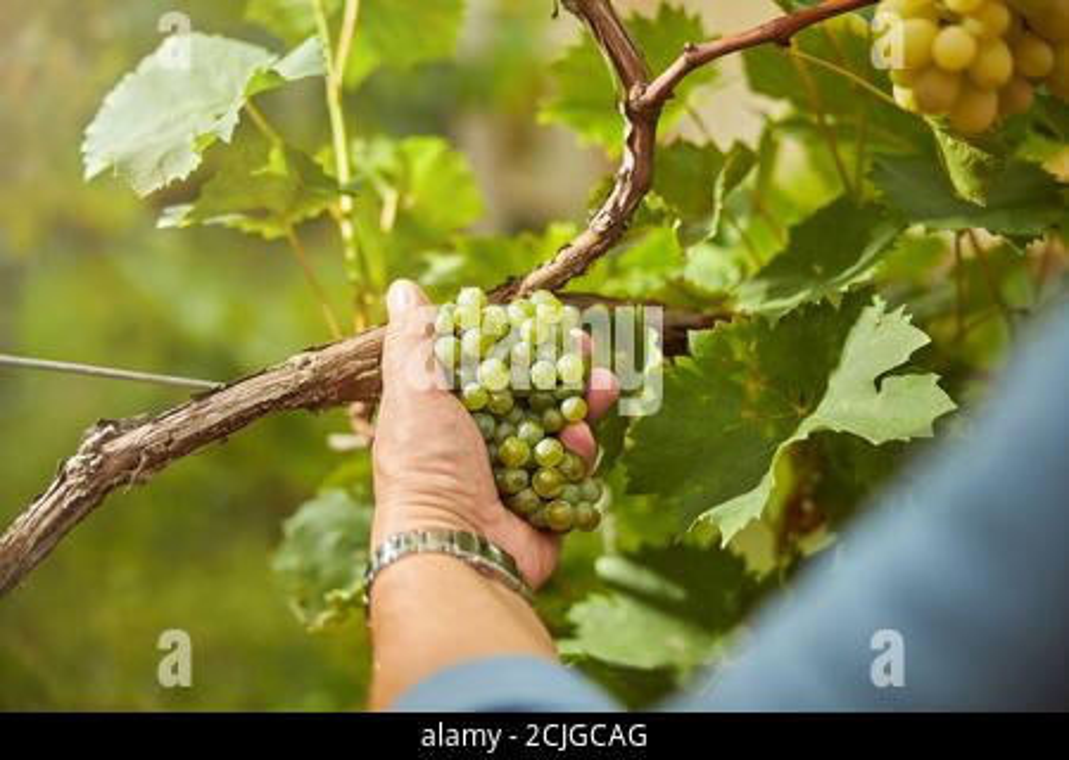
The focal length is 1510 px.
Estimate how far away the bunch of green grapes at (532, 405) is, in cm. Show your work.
Edges: (520, 299), (551, 532)
Actual size ≈ 13.1 cm
Apparent size = √((551 - 520)² + (532 - 299)²) = 235 px
Distance = focal length · actual size / apparent size = 1510 · 13.1 / 235 = 84.2 cm
